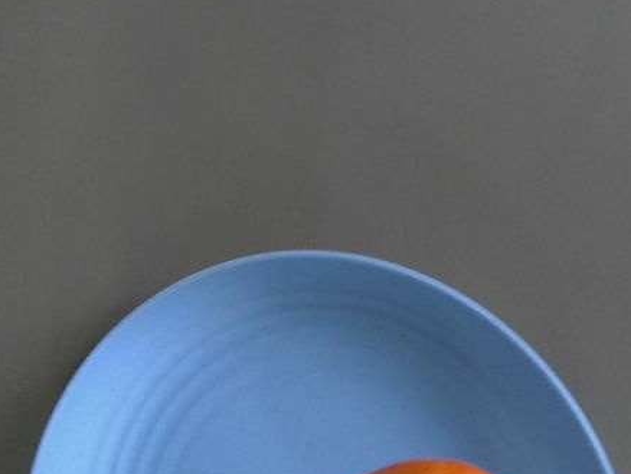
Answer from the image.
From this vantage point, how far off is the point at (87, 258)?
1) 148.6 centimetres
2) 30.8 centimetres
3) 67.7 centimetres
2
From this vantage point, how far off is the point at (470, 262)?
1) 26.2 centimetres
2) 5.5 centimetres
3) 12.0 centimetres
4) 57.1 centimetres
1
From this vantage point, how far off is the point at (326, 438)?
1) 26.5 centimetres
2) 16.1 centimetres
1
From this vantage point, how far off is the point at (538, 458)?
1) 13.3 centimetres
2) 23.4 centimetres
2
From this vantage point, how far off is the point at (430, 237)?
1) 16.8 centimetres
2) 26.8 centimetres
2
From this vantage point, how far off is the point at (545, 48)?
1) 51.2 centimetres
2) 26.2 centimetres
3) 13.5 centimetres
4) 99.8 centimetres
2
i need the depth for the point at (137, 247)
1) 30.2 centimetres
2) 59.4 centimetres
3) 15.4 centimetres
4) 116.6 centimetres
1
